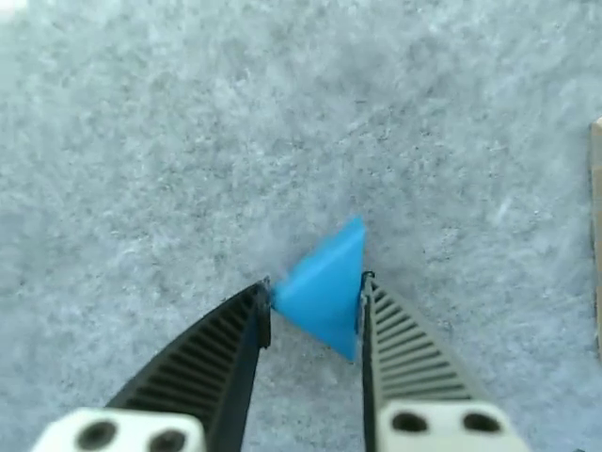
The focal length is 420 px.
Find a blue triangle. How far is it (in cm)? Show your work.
Position in the image: (324, 290)
Edge pixels: (277, 283), (360, 289)
Apparent size = √((360 − 277)² + (289 − 283)²) = 83 px
Real size ≈ 2.6 cm
Depth = focal length × real size ÷ apparent size = 420 × 2.6 ÷ 83 = 13.2 cm
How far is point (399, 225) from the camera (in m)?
0.132
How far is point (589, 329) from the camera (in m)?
0.165
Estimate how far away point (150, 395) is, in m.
0.084
